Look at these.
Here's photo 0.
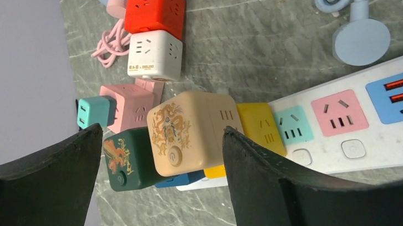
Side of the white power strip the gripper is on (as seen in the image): left
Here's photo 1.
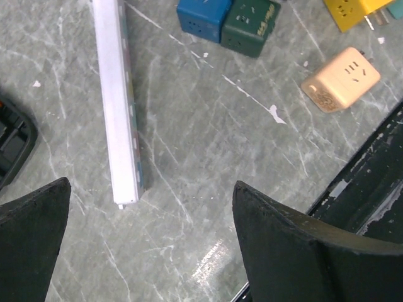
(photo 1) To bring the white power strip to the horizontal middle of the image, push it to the right.
